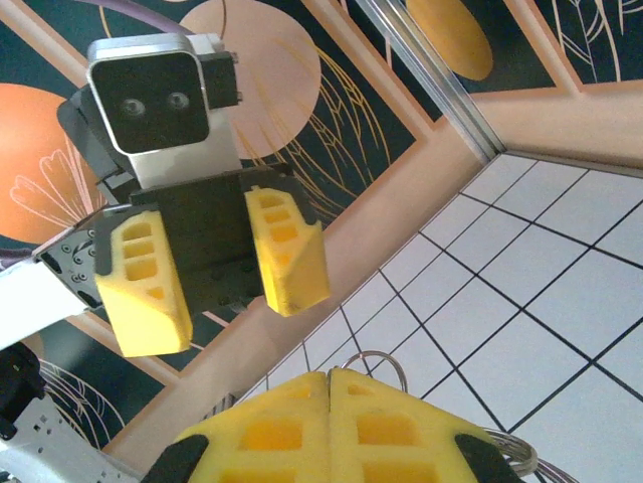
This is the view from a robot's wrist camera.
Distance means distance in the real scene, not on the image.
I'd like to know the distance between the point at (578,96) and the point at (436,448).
54 cm
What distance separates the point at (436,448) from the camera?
6 cm
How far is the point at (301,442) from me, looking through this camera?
6 cm
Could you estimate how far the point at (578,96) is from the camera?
47 cm
